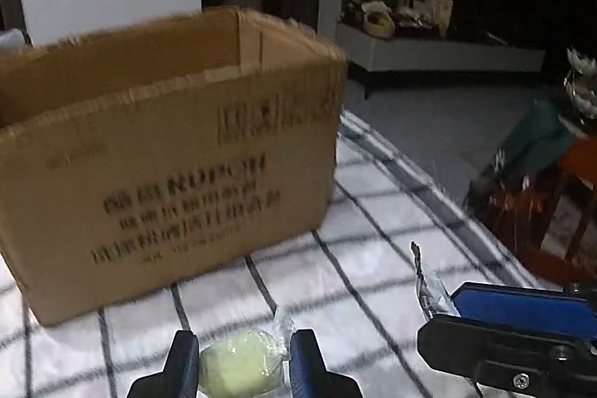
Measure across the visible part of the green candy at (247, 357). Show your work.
Physical span: about 2.1 cm
Edges: (234, 331), (265, 393)
Span in the image = sqrt((265 - 234)^2 + (393 - 331)^2) = 69 px
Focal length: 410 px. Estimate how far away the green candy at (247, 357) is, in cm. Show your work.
Distance = focal length * physical span / span in the image = 410 * 2.1 / 69 = 12.5 cm
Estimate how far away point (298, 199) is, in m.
0.300
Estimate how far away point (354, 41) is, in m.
2.147
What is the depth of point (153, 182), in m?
0.228
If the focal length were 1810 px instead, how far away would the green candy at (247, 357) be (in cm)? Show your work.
Distance = focal length * physical span / span in the image = 1810 * 2.1 / 69 = 55.1 cm
